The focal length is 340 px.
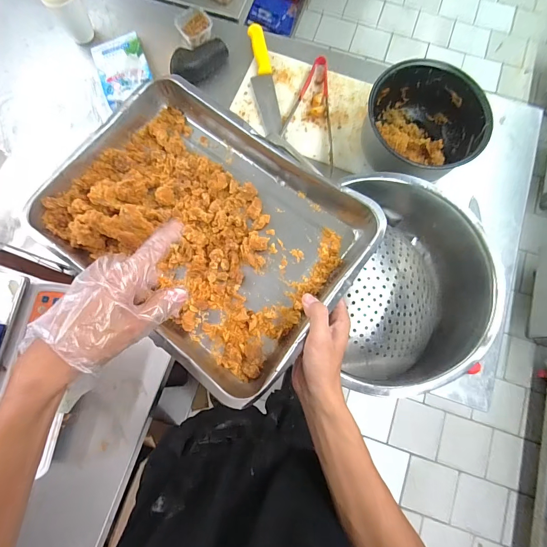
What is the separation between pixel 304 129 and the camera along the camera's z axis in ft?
2.550

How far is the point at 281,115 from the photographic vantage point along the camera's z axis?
774mm

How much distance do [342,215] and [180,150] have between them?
0.246 metres

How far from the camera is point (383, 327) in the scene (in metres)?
0.505

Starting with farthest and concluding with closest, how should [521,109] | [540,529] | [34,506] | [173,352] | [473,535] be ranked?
[473,535] → [540,529] → [521,109] → [34,506] → [173,352]

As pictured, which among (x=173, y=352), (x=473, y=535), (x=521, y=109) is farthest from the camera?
(x=473, y=535)

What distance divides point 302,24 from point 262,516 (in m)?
2.381

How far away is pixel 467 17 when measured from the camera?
216.4 cm

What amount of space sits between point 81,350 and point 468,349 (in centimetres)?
55.9

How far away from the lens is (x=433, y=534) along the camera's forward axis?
1.313 metres

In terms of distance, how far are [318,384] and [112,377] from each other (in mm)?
447

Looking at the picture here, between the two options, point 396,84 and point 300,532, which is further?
point 396,84

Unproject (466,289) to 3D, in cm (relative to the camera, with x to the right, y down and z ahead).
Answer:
(34.0, 2.8, 59.4)

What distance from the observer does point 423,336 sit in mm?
550

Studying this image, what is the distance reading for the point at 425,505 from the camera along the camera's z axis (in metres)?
1.339

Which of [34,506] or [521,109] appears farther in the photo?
[521,109]

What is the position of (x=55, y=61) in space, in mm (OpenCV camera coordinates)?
(-569, -555, 881)

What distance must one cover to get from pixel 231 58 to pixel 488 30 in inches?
87.83

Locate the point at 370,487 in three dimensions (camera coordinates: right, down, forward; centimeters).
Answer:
(10.5, 23.2, 36.4)

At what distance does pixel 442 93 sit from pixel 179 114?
57.9cm

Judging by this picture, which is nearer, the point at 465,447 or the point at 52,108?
the point at 52,108

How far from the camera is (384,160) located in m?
0.695

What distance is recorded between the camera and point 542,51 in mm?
2084
